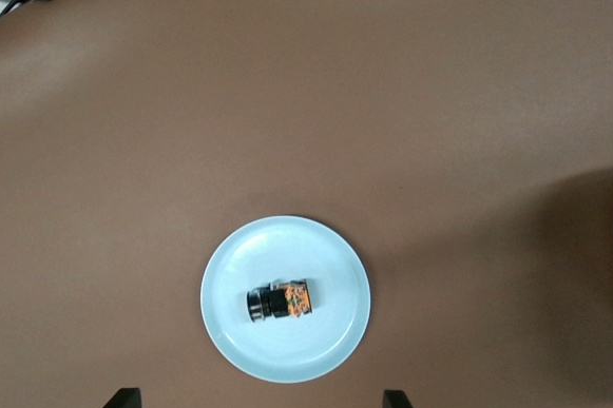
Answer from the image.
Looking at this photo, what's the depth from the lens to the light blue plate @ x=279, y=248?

Approximately 44.8 cm.

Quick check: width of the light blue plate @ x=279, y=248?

Approximately 18.4 cm.

